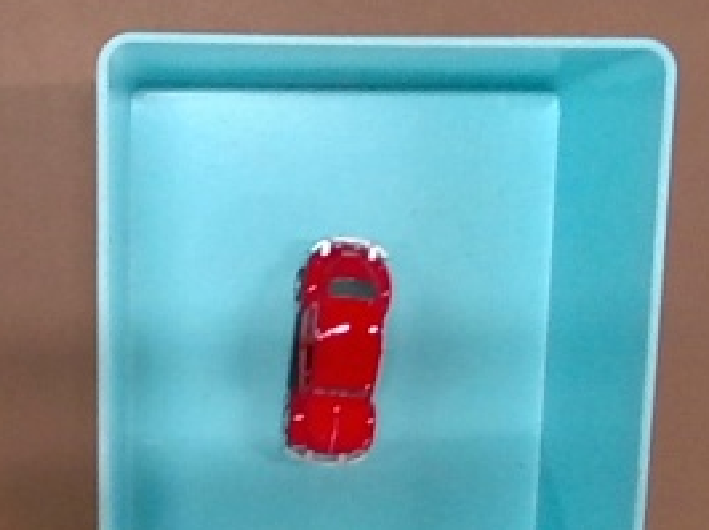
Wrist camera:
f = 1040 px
Find the distance between the spot at pixel <286, 110> and the camera. Report lengths in mm.
Roughly 533 millimetres.
Based on this photo, what's the distance between the spot at pixel <259, 145> and the spot at pixel <166, 304>? Report lengths in mm.
Roughly 95 millimetres.
Estimate depth: the spot at pixel <182, 294>. Report lengths in mm.
Roughly 532 millimetres.
Quick one: depth of the spot at pixel <147, 432>? Report lengths in mm.
Roughly 535 millimetres.
